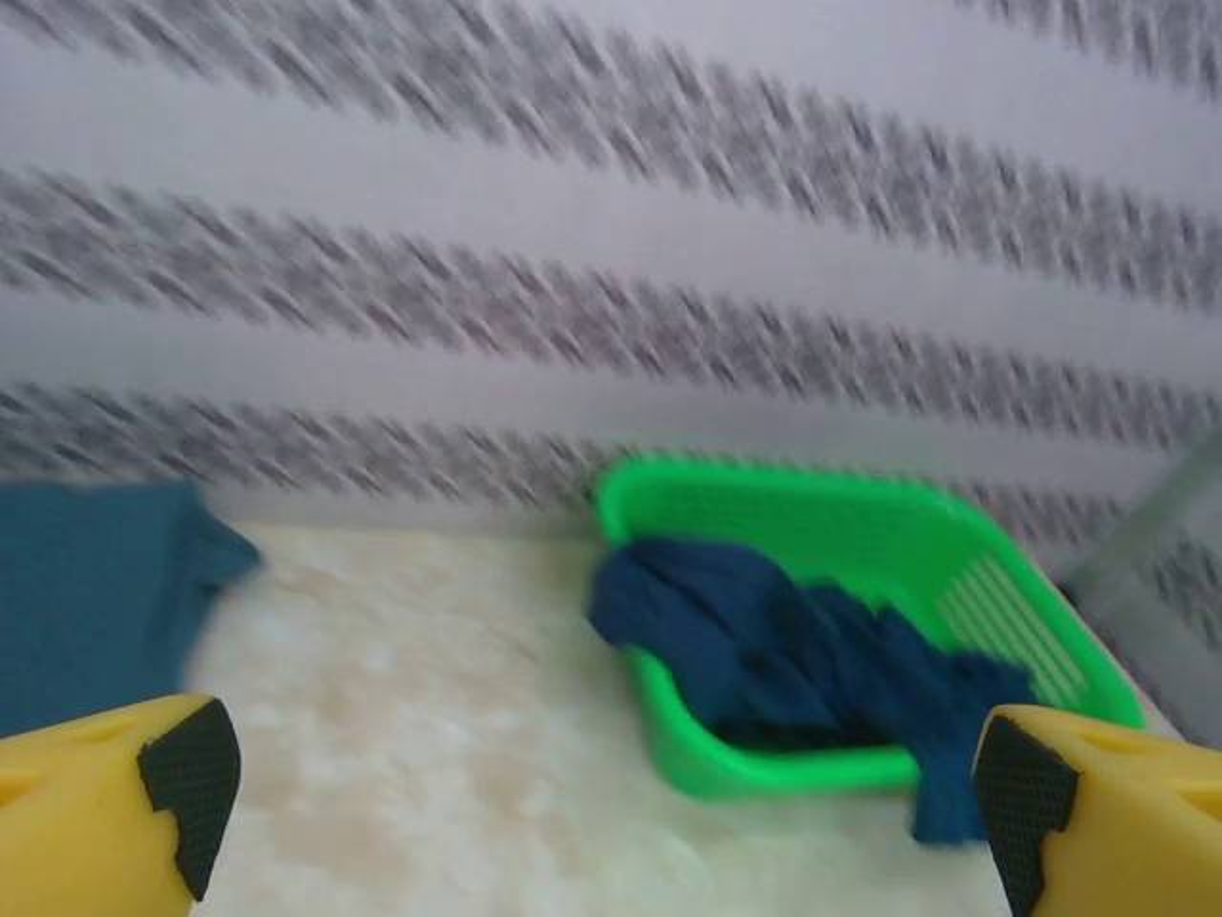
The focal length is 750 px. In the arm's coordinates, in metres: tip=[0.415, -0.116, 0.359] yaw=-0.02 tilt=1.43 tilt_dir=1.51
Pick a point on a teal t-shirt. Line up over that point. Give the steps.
Teal t-shirt: at (86, 593)
Spot straight below the gripper: below the image
Gap right in the image ≈ -0.207 m
Gap up in the image ≈ 0.236 m
Image right, in the arm's axes = (cos(yaw), sin(yaw)) = (cos(-0.02), sin(-0.02)) = (1.000, -0.020)
Image up, in the arm's axes = (-sin(yaw), cos(yaw)) = (0.020, 1.000)
Move = gap right · image right + gap up · image up = -0.207 · (1.000, -0.020) + 0.236 · (0.020, 1.000) = (-0.202, 0.240) m
New position = tip + move = (0.415, -0.116) + (-0.202, 0.240) = (0.213, 0.124) m
Length of the move = √((-0.202)² + 0.240²) = 0.314 m
Lined up before the move (within 0.02 m)? 0.314 ≥ 0.02, so no
